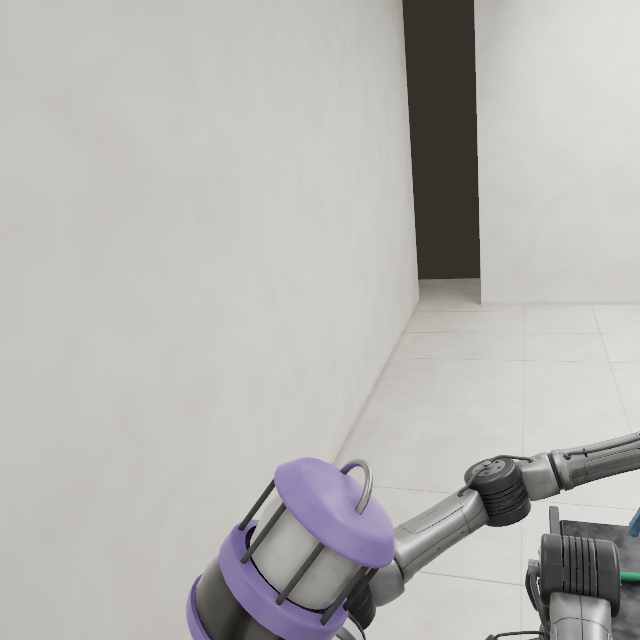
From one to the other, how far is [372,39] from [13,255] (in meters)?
3.827

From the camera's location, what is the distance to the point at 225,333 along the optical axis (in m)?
2.295

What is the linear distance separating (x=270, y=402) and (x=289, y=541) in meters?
2.133

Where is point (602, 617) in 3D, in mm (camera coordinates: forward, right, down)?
(527, 244, 257)

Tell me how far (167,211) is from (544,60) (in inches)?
174.75

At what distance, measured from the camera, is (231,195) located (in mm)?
2341

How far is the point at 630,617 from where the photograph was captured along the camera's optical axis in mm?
1096

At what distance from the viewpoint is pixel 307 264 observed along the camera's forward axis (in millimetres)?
3153

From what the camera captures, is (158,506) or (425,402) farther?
(425,402)

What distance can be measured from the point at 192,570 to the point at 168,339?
801mm

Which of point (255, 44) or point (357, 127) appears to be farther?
point (357, 127)

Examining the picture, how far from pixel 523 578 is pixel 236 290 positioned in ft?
5.536

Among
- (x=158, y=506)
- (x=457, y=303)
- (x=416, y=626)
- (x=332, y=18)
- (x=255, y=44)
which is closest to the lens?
(x=158, y=506)

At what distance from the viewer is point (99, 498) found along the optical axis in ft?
5.308

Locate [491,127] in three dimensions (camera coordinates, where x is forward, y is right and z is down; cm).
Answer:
(547.2, 153.8, -172.6)

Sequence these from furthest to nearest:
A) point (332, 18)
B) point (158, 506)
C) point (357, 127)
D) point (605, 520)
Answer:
point (357, 127), point (332, 18), point (605, 520), point (158, 506)

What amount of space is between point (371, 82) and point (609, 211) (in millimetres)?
2507

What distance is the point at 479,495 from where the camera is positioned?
1025 mm

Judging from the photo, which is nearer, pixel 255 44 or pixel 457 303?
pixel 255 44

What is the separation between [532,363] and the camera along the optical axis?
459.7 centimetres

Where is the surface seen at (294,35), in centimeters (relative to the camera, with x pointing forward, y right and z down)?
(297.6, -12.4, -138.7)

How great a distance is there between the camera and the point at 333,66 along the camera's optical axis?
3578 millimetres

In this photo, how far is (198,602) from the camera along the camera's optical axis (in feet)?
2.002
